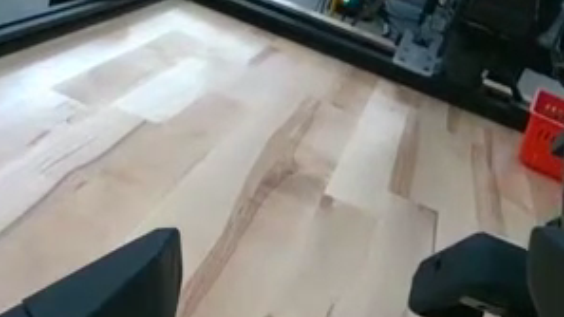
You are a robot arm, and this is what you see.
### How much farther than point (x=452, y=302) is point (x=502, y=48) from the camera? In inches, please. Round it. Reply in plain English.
19 inches more distance.

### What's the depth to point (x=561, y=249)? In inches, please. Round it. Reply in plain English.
I'd say 4 inches.

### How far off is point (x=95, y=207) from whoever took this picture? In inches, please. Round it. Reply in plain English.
14 inches, roughly.

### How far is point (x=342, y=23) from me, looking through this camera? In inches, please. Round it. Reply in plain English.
32 inches.

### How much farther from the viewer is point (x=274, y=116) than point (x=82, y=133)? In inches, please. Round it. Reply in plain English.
Depth difference is 5 inches.

